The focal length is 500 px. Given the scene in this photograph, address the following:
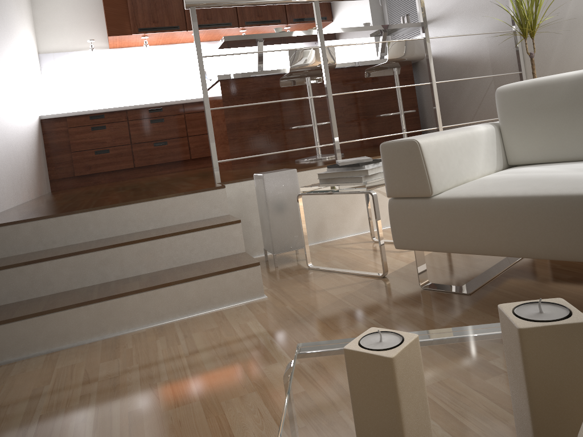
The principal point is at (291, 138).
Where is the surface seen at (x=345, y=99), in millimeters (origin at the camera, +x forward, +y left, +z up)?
(4472, -488, 354)

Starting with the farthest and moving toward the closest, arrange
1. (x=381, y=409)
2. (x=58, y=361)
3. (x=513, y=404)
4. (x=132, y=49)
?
1. (x=132, y=49)
2. (x=58, y=361)
3. (x=381, y=409)
4. (x=513, y=404)

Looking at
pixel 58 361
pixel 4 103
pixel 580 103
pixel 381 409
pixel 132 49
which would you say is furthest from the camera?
pixel 132 49

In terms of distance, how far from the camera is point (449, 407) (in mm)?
668

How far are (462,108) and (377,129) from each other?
755 mm

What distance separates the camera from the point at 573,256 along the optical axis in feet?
4.50

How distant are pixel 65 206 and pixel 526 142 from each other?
231 cm

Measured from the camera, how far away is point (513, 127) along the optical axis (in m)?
2.06

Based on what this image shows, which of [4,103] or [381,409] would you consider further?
[4,103]

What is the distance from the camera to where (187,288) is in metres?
1.97

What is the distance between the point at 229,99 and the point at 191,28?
6.49 feet

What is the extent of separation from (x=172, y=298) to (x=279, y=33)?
8.71ft

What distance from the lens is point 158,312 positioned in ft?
6.33

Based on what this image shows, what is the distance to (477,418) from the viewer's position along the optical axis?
635mm

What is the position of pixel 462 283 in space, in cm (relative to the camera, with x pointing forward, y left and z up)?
(190, -65, -55)

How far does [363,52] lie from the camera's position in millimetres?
5719

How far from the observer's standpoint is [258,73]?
4201mm

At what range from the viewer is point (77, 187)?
5.30 m

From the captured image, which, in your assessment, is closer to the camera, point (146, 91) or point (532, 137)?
point (532, 137)

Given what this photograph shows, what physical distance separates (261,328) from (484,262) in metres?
1.01

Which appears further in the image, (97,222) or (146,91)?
(146,91)

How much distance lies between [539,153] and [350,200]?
4.16 feet

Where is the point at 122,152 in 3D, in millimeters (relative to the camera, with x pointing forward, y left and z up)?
(5431, 1845, -146)
